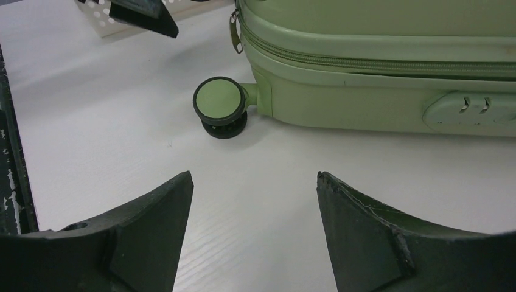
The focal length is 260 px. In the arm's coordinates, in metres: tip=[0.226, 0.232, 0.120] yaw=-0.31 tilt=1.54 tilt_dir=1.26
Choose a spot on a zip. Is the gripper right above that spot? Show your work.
Zip: at (431, 68)
Going straight down, the gripper lands at: (254, 240)
Error right in the picture ≈ 0.133 m
Error up in the picture ≈ 0.090 m
Picture right, in the arm's axes = (cos(yaw), sin(yaw)) = (cos(-0.31), sin(-0.31)) = (0.952, -0.305)
Picture up, in the arm's axes = (-sin(yaw), cos(yaw)) = (0.305, 0.952)
Move = error right * picture right + error up * picture up = 0.133 * (0.952, -0.305) + 0.090 * (0.305, 0.952) = (0.154, 0.045) m
Target = tip + move = (0.226, 0.232) + (0.154, 0.045) = (0.380, 0.277) m
Length of the move = sqrt(0.154^2 + 0.045^2) = 0.160 m
Lined up (within 0.02 m)? 0.160 >= 0.02, so no
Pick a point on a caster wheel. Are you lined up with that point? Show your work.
Caster wheel: at (219, 95)
Going straight down, the gripper lands at: (254, 240)
Error right in the picture ≈ -0.037 m
Error up in the picture ≈ 0.132 m
Picture right, in the arm's axes = (cos(yaw), sin(yaw)) = (cos(-0.31), sin(-0.31)) = (0.952, -0.305)
Picture up, in the arm's axes = (-sin(yaw), cos(yaw)) = (0.305, 0.952)
Move = error right * picture right + error up * picture up = -0.037 * (0.952, -0.305) + 0.132 * (0.305, 0.952) = (0.005, 0.137) m
Target = tip + move = (0.226, 0.232) + (0.005, 0.137) = (0.231, 0.369) m
Length of the move = sqrt(0.005^2 + 0.137^2) = 0.137 m
Lined up (within 0.02 m)? 0.137 >= 0.02, so no
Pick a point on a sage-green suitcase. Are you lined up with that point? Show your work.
Sage-green suitcase: at (376, 65)
Going straight down, the gripper lands at: (254, 240)
Error right in the picture ≈ 0.094 m
Error up in the picture ≈ 0.094 m
Picture right, in the arm's axes = (cos(yaw), sin(yaw)) = (cos(-0.31), sin(-0.31)) = (0.952, -0.305)
Picture up, in the arm's axes = (-sin(yaw), cos(yaw)) = (0.305, 0.952)
Move = error right * picture right + error up * picture up = 0.094 * (0.952, -0.305) + 0.094 * (0.305, 0.952) = (0.118, 0.061) m
Target = tip + move = (0.226, 0.232) + (0.118, 0.061) = (0.344, 0.293) m
Length of the move = sqrt(0.118^2 + 0.061^2) = 0.133 m
Lined up (within 0.02 m)? 0.133 >= 0.02, so no
